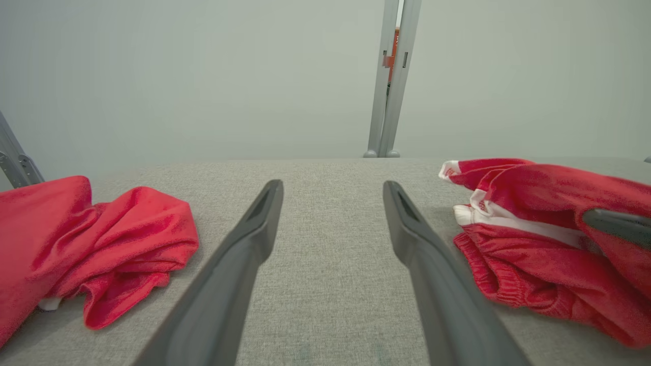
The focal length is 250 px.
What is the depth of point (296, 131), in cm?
66.2
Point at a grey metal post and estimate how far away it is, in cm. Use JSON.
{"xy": [391, 76], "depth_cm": 61.0}
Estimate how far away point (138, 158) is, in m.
0.672
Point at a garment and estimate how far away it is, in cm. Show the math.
Location: (539, 275)
Edge pixels: (534, 311), (564, 166)
Size in pixels = sqrt((564 - 534)^2 + (311 - 166)^2) = 148 px
True size: about 10.2 cm
Depth = focal length * true size / size in pixels = 250 * 10.2 / 148 = 17.2 cm
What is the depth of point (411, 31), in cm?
55.9
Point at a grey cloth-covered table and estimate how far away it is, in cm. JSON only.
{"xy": [330, 284], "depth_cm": 19.8}
